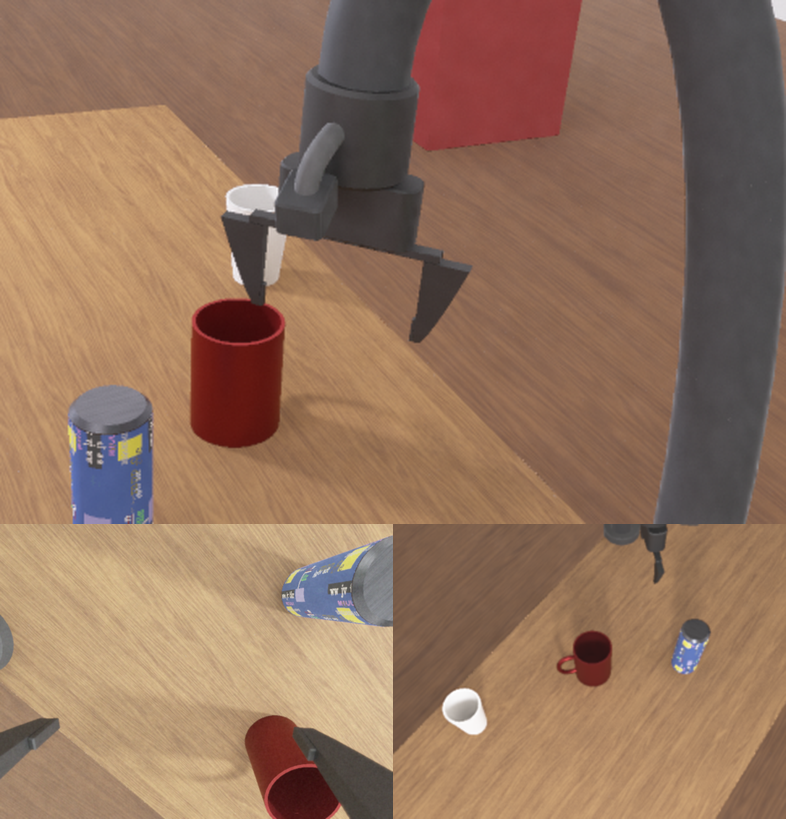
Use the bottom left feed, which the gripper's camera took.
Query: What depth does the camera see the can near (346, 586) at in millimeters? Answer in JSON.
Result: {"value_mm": 149}
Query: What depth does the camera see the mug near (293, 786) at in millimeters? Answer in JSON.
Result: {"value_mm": 282}
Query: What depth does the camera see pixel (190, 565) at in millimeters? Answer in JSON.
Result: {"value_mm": 261}
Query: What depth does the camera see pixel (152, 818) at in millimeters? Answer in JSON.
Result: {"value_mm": 1379}
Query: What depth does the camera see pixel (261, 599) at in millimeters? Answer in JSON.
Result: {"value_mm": 270}
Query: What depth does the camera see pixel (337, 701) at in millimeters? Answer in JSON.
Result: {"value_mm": 303}
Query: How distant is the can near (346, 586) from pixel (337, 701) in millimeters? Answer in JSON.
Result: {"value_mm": 199}
